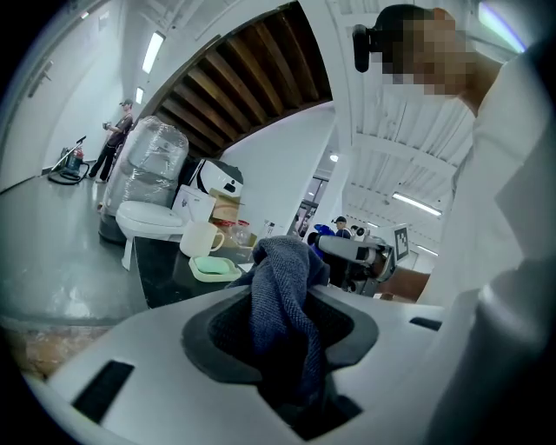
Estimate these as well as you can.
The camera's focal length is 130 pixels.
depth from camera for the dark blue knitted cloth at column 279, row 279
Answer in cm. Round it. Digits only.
8
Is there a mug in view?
Yes, there is a cream-coloured mug on the table.
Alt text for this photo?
A fisheye view from a gripper shows a bright indoor workspace with a cluttered table and a few people.
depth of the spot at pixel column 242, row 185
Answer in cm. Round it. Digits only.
161
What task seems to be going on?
The gripper seems to be picking up or moving a dark blue cloth.
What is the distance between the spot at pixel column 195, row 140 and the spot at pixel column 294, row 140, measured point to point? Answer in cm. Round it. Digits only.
160
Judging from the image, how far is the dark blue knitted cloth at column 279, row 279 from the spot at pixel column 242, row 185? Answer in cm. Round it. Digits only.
167
